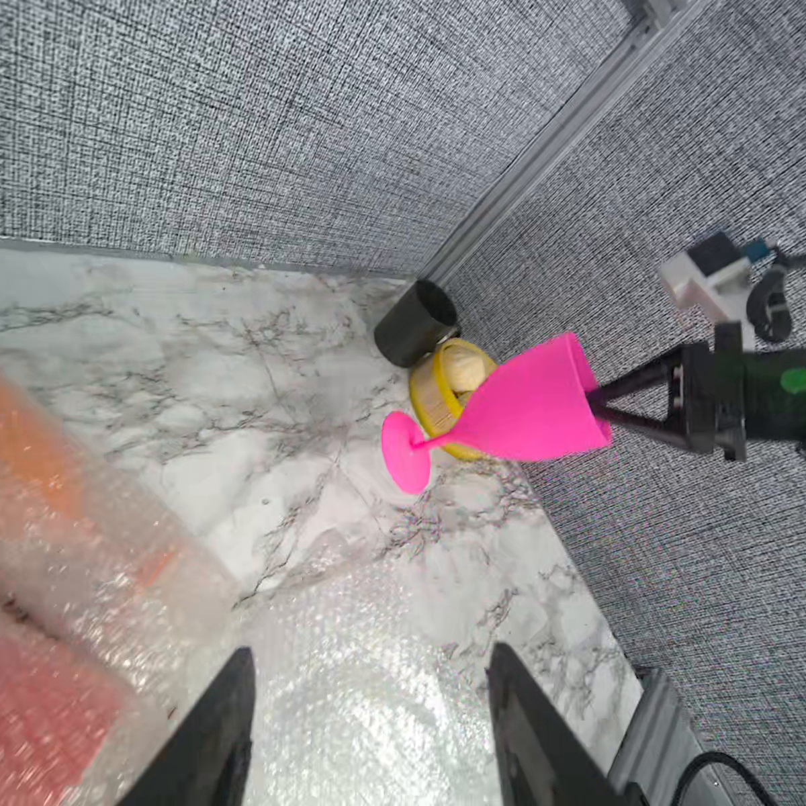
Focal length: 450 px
Let's figure out how wide the black mug is. Answer in millimeters. Answer: About 80 millimeters, judging by the image.
Work out how long the black mug is. Answer in millimeters. Answer: That's around 122 millimeters.
